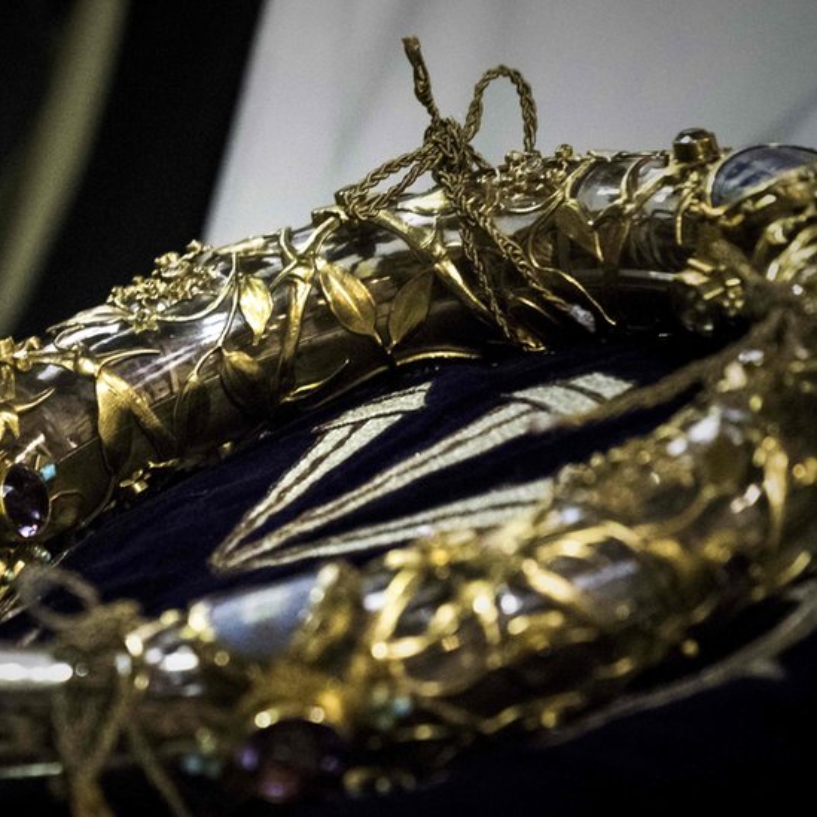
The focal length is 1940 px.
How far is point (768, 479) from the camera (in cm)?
38.1
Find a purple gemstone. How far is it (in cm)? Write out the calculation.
Location: (292, 761)
Edges: (238, 767), (344, 755)
Span in the image = √((344 - 238)² + (767 - 755)²) = 107 px
Real span ≈ 2.0 cm
Depth = focal length × real span / span in the image = 1940 × 2.0 / 107 = 36.3 cm
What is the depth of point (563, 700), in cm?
37.1
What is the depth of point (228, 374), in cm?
52.4
